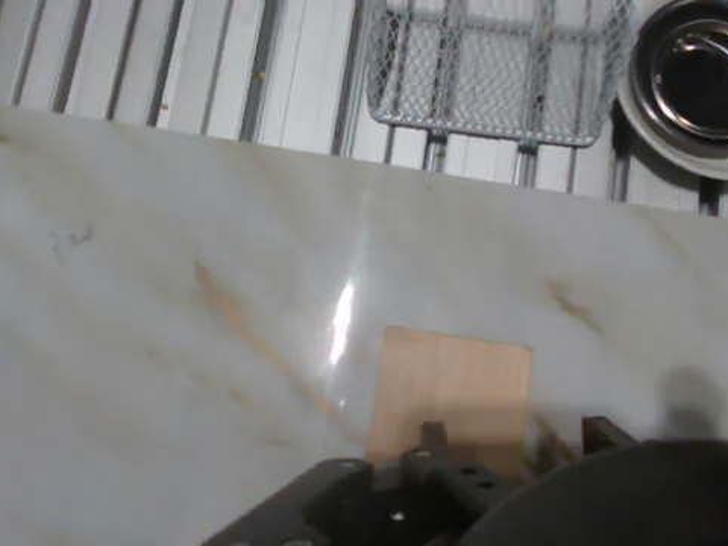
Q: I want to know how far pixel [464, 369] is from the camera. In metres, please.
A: 0.257 m.
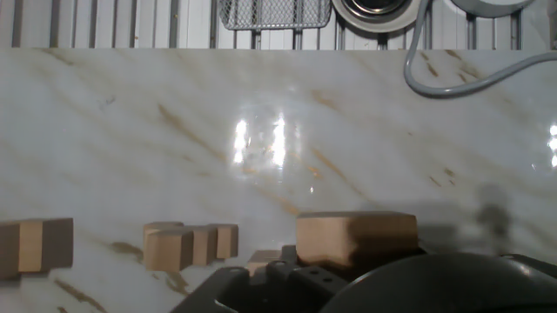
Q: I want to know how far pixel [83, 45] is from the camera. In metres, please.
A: 0.439 m.
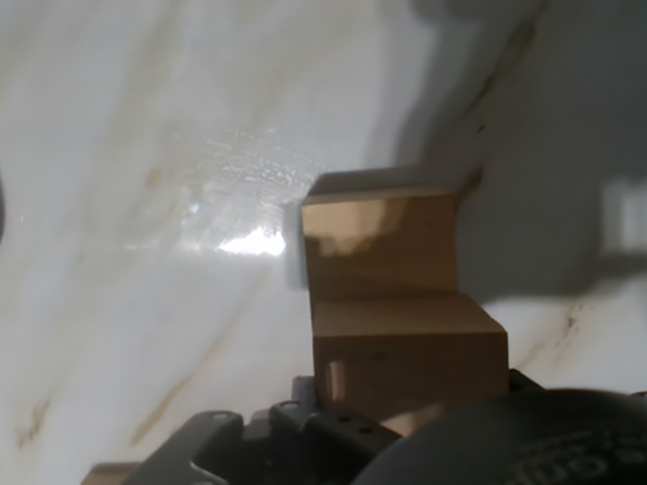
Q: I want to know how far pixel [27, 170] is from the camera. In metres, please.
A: 0.298 m.
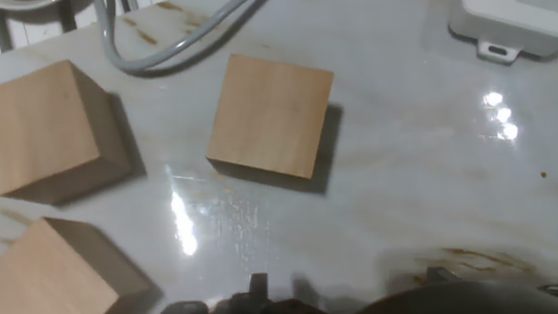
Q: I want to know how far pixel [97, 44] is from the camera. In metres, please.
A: 0.325 m.
